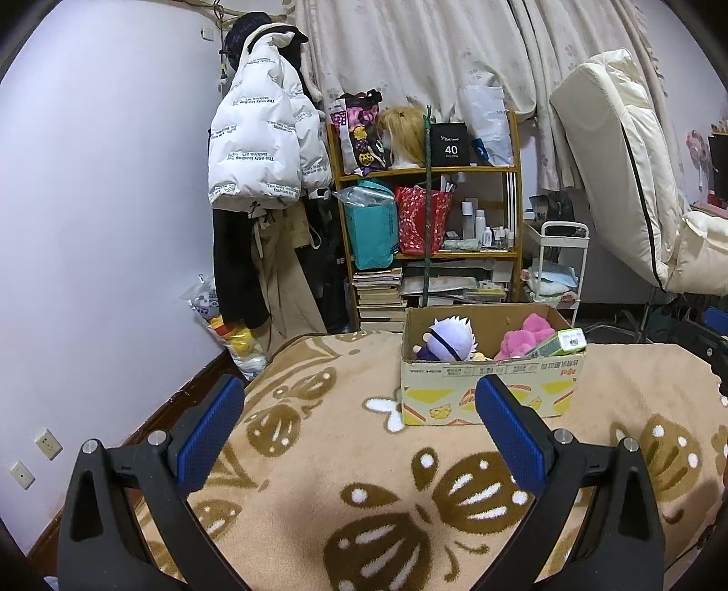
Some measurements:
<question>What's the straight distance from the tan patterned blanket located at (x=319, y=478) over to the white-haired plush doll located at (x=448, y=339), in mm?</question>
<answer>258 millimetres</answer>
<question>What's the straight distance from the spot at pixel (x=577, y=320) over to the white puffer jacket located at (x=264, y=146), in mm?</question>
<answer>1580 millimetres</answer>
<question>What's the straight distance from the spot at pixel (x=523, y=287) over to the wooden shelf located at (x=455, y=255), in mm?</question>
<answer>298 millimetres</answer>
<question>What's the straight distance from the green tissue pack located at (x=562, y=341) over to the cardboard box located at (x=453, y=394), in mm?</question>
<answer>146 millimetres</answer>
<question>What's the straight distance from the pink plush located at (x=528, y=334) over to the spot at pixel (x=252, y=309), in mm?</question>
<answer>946 millimetres</answer>
